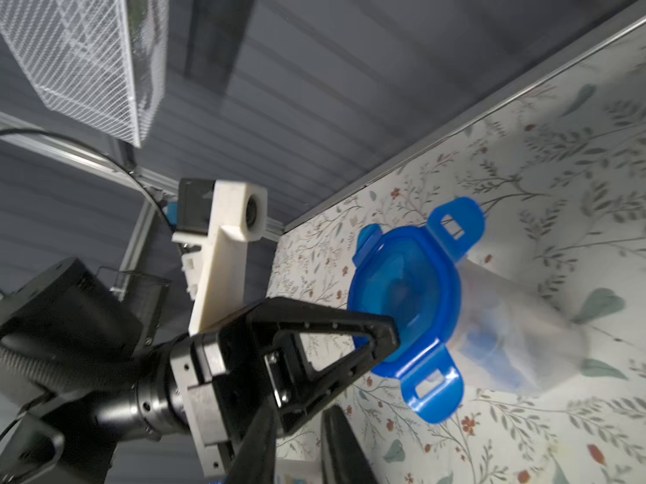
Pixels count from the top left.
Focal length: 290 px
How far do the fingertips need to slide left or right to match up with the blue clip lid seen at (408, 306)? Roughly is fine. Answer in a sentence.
Measured left/right from the fingertips, the blue clip lid seen at (408, 306) sits 2 in to the right.

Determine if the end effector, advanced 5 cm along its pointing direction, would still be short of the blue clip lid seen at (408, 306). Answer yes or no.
Yes

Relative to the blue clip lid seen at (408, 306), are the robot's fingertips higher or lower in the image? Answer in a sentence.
In the image, the robot's fingertips appear lower than the blue clip lid seen at (408, 306).

